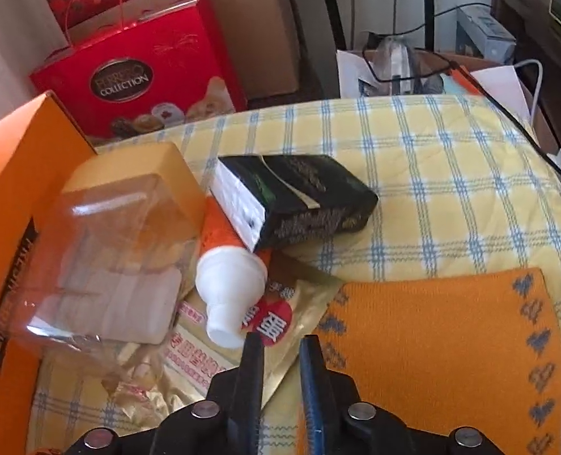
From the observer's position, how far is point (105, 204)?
174mm

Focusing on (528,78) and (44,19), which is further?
(528,78)

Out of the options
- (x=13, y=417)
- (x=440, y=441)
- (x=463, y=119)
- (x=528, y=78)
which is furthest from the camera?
(x=528, y=78)

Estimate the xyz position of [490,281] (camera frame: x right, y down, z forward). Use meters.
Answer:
(0.105, 0.025, 0.151)

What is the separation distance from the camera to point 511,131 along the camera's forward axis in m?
0.224

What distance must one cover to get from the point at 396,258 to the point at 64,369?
21.6 centimetres

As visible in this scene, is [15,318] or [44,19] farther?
[44,19]

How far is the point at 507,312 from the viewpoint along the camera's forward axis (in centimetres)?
13.7

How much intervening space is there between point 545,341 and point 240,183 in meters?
0.161

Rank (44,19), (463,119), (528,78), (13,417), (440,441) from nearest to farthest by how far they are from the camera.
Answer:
(440,441)
(13,417)
(463,119)
(44,19)
(528,78)

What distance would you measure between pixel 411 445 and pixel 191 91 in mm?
544

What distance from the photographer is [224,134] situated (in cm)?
27.9

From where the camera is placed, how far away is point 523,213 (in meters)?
0.179

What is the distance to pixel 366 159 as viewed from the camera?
232 millimetres

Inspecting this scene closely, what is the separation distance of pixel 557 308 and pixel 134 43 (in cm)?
55.7

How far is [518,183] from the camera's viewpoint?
193mm

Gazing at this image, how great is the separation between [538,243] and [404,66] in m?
0.421

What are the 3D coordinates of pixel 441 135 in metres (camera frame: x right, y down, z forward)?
(0.118, -0.069, 0.233)

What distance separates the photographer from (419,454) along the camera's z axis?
0.063 m

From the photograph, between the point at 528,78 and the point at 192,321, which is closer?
the point at 192,321

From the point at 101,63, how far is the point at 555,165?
23.01 inches

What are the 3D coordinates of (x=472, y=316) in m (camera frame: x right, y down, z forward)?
(0.090, 0.040, 0.142)

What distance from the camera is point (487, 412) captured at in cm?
11.4
